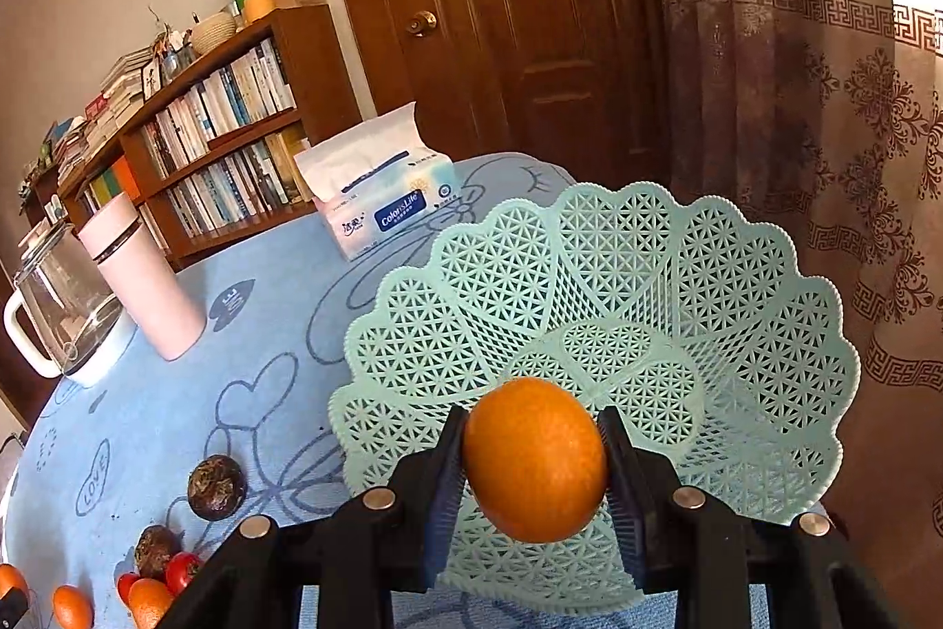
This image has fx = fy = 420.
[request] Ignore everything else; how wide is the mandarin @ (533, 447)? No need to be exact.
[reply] 3 cm
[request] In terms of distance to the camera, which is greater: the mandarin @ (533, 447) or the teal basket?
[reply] the teal basket
